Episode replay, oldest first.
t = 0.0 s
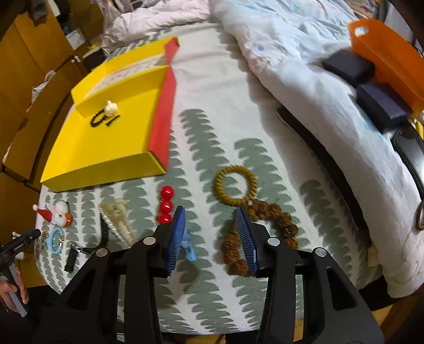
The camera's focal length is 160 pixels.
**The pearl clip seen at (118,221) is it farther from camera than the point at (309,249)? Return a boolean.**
true

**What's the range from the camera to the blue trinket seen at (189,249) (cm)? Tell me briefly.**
Roughly 18.9cm from the viewpoint.

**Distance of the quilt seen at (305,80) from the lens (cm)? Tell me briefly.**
Approximately 20.4cm.

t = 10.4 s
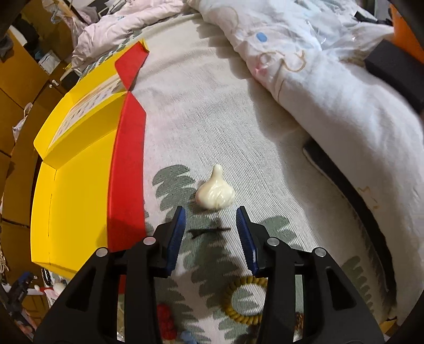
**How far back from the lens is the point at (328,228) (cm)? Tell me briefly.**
Somewhere near 13.3cm.

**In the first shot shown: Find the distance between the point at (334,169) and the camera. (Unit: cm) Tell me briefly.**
Roughly 21.6cm.

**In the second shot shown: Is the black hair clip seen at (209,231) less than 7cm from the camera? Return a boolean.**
false

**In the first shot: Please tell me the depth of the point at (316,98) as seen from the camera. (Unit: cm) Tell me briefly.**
Maybe 18.0cm.

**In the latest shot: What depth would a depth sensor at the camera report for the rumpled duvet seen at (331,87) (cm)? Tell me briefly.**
Roughly 11.0cm from the viewpoint.

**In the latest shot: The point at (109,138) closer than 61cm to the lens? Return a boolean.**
true

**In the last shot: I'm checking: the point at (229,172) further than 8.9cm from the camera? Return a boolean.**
true

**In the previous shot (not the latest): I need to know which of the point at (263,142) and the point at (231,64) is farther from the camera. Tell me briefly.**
The point at (231,64).

